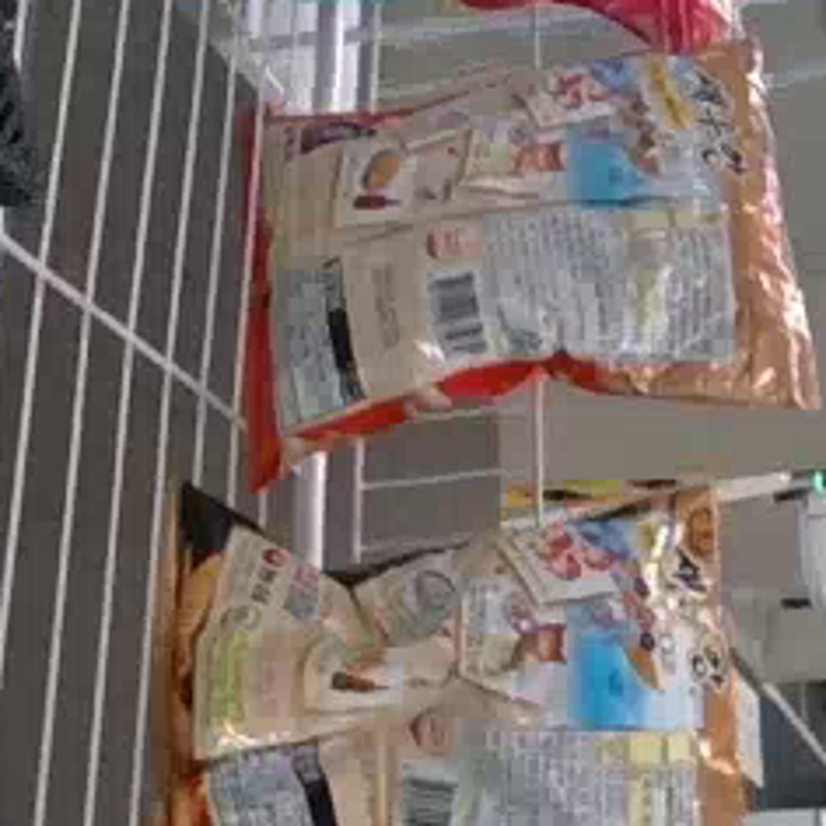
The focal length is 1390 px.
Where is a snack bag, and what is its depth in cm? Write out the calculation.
Position in the image: (575, 222)
Edge pixels: (253, 300), (779, 220)
Size in the image = √((779 − 253)² + (300 − 220)²) = 532 px
True size ≈ 19.8 cm
Distance from the camera = focal length × true size ÷ size in the image = 1390 × 19.8 ÷ 532 = 51.7 cm
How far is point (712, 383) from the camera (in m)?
0.488
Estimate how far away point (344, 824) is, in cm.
43.7
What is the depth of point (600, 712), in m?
0.434
